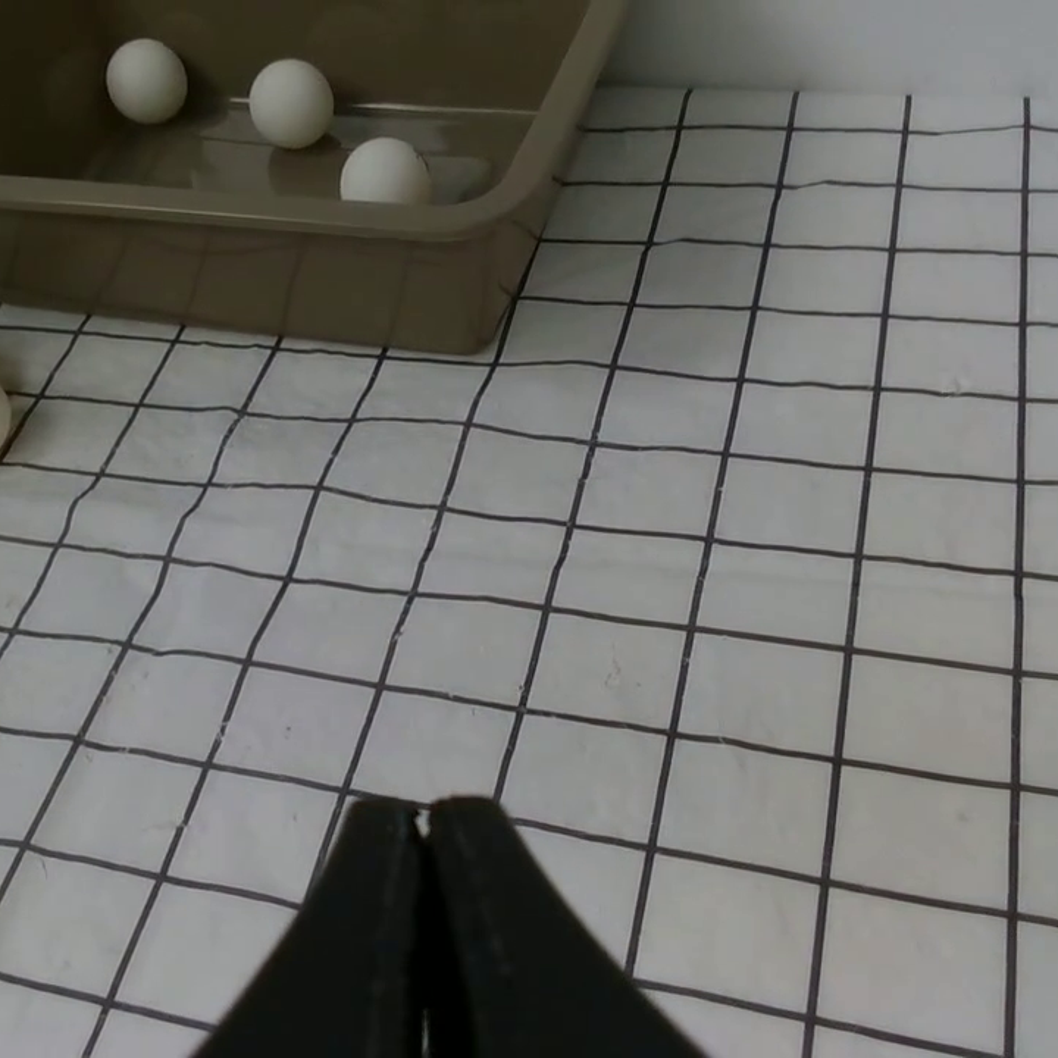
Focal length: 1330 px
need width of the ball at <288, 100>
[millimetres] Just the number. 40
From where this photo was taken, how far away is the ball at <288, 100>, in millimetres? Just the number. 634
